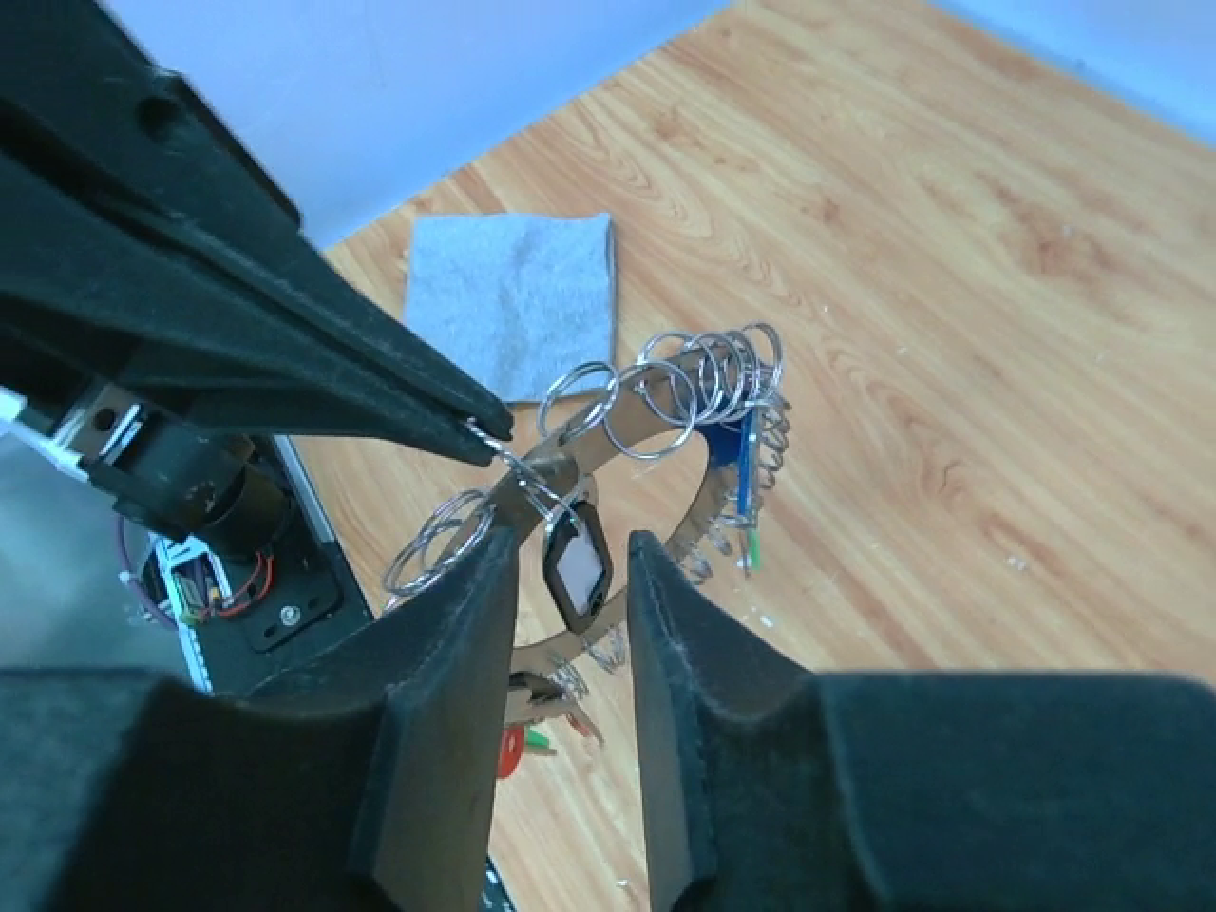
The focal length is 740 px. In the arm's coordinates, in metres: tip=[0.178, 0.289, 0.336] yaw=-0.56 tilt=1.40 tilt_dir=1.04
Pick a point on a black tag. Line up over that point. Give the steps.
Black tag: at (576, 565)
Going straight down, the gripper lands at: (595, 593)
Gap right in the image ~ -0.004 m
Gap up in the image ~ 0.005 m
Image right, in the arm's axes = (cos(yaw), sin(yaw)) = (cos(-0.56), sin(-0.56)) = (0.847, -0.531)
Image up, in the arm's axes = (-sin(yaw), cos(yaw)) = (0.531, 0.847)
Move = gap right * image right + gap up * image up = -0.004 * (0.847, -0.531) + 0.005 * (0.531, 0.847) = (-0.001, 0.006) m
Goal = tip + move = (0.178, 0.289) + (-0.001, 0.006) = (0.177, 0.295) m
Distance to move = sqrt((-0.001)**2 + 0.006**2) = 0.006 m
Lined up before moving (within 0.02 m)? 0.006 < 0.02, so yes
